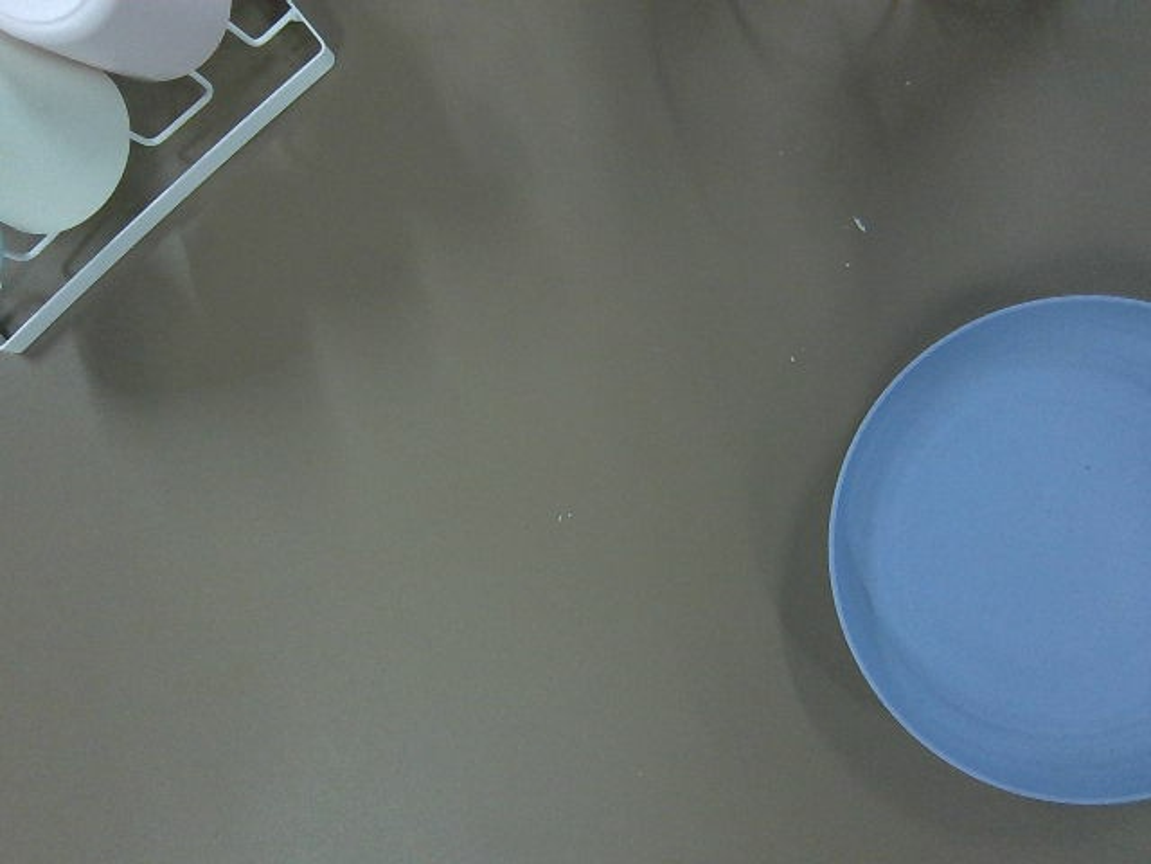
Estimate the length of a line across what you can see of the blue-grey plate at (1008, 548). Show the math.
True size ≈ 21.3 cm
Opposite edges: (990, 314), (990, 783)
Apparent size = 783 − 314 = 469 px
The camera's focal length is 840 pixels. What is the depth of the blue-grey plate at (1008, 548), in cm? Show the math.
Distance from the camera = focal length × true size ÷ apparent size = 840 × 21.3 ÷ 469 = 38.1 cm
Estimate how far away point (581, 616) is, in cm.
41.1
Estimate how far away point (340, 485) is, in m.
0.420
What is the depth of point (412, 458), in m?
0.418
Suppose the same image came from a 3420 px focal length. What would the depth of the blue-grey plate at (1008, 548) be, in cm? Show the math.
Distance from the camera = focal length × true size ÷ apparent size = 3420 × 21.3 ÷ 469 = 155.3 cm
